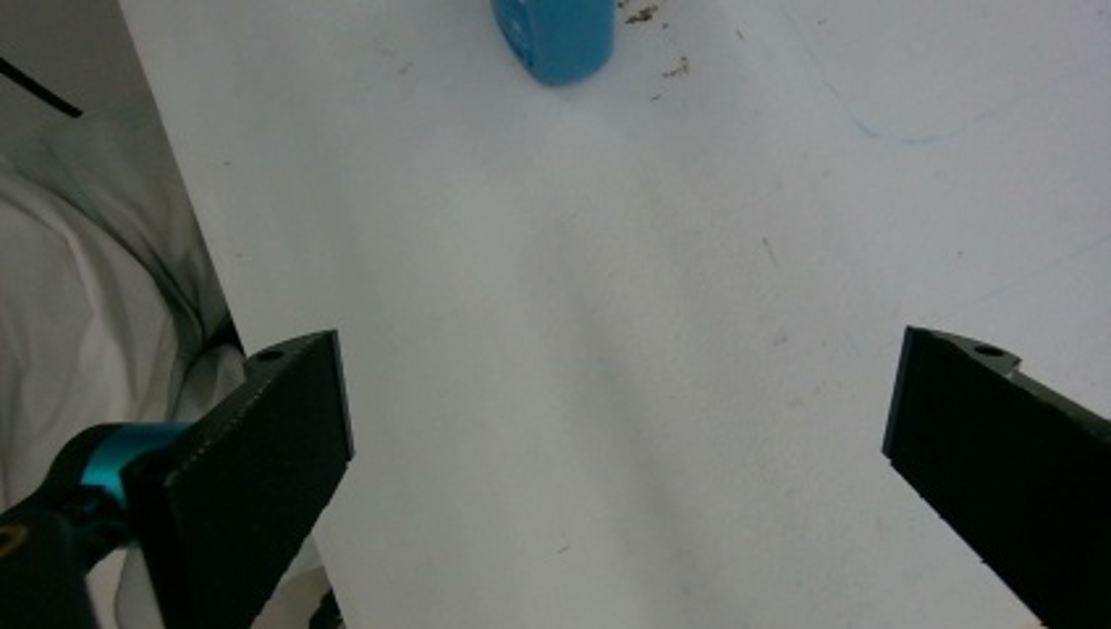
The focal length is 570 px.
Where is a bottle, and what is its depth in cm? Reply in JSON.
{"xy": [554, 32], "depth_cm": 23.7}
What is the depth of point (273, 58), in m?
0.285
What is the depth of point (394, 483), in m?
0.252
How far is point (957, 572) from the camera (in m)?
0.235
